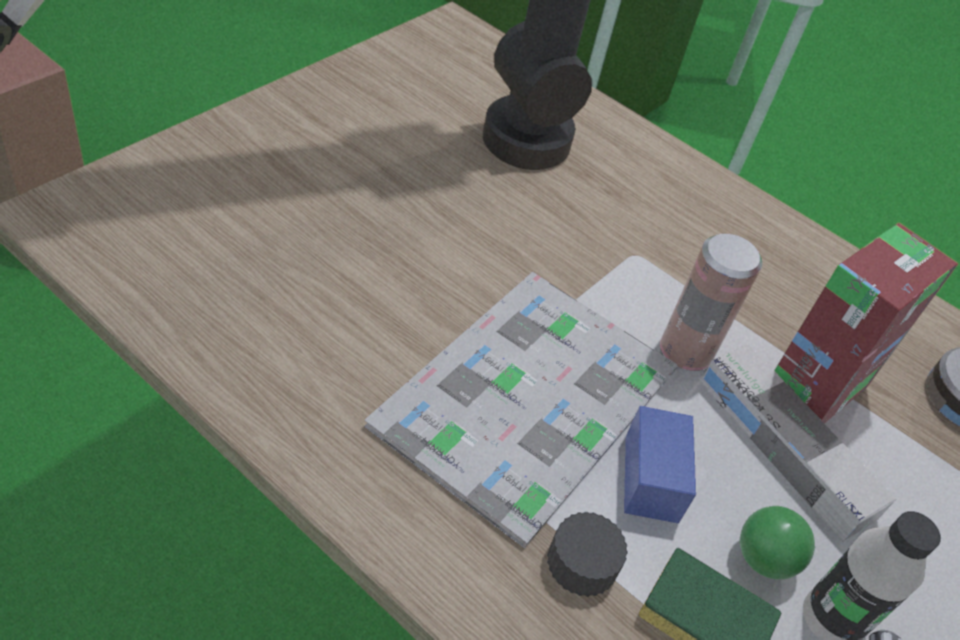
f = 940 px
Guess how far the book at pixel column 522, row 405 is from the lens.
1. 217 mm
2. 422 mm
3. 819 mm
3. 819 mm
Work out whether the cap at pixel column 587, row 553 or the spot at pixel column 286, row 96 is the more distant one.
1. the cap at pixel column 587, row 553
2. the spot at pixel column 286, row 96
2. the spot at pixel column 286, row 96
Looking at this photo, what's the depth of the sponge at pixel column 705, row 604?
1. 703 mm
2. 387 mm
1. 703 mm
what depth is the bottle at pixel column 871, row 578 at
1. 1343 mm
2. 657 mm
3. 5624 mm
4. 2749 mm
2. 657 mm
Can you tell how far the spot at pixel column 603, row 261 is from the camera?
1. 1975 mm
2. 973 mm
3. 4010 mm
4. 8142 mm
2. 973 mm
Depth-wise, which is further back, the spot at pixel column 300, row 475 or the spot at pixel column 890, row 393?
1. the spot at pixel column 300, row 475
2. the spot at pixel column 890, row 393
2. the spot at pixel column 890, row 393
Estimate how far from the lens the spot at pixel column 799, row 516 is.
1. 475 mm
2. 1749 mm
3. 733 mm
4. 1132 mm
3. 733 mm
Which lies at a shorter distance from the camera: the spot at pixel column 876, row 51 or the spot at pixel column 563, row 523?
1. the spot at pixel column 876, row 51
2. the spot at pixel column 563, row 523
2. the spot at pixel column 563, row 523
